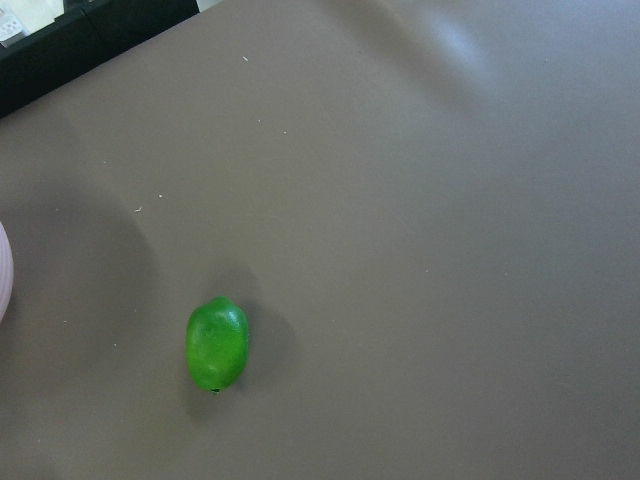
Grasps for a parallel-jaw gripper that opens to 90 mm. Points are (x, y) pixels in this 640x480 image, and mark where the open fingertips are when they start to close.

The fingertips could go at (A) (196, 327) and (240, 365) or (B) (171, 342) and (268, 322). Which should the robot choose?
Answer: B

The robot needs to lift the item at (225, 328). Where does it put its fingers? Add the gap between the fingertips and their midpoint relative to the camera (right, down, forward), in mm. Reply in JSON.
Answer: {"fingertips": [[179, 344], [264, 342]], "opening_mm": 69, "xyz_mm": [-80, 82, 380]}

